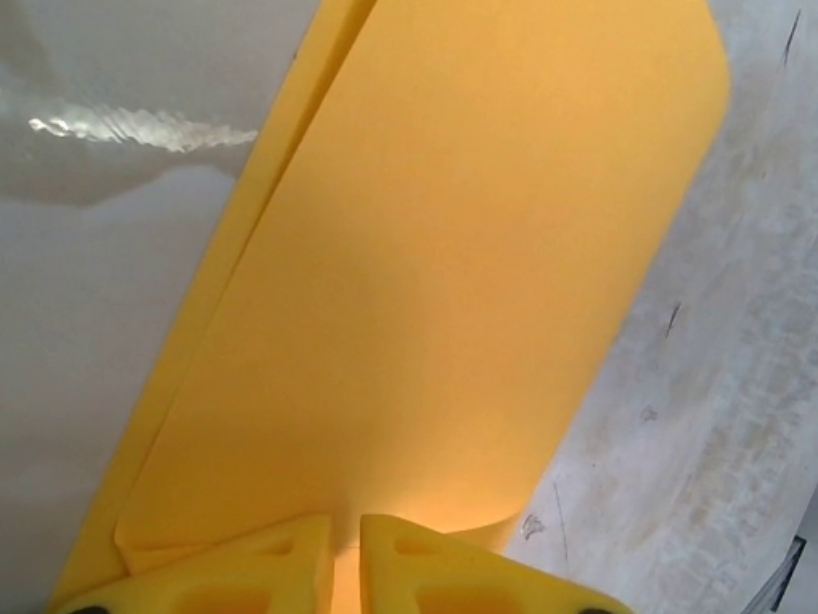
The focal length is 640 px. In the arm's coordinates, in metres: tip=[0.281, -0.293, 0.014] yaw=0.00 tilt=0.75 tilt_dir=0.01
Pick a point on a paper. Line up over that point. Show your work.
Paper: pixel (476, 243)
Going straight down, the gripper lands at: (340, 540)
Gap right in the image ≈ 0.028 m
Gap up in the image ≈ 0.040 m
Image right, in the arm's axes = (cos(yaw), sin(yaw)) = (cos(0.00), sin(0.00)) = (1.000, 0.000)
Image up, in the arm's axes = (-sin(yaw), cos(yaw)) = (0.000, 1.000)
Move = gap right × image right + gap up × image up = 0.028 × (1.000, 0.000) + 0.040 × (0.000, 1.000) = (0.028, 0.040) m
Goal = tip + move = (0.281, -0.293) + (0.028, 0.040) = (0.309, -0.253) m
Length of the move = √(0.028² + 0.040²) = 0.049 m
Lined up to begin with (within 0.02 m)? 0.049 ≥ 0.02, so no
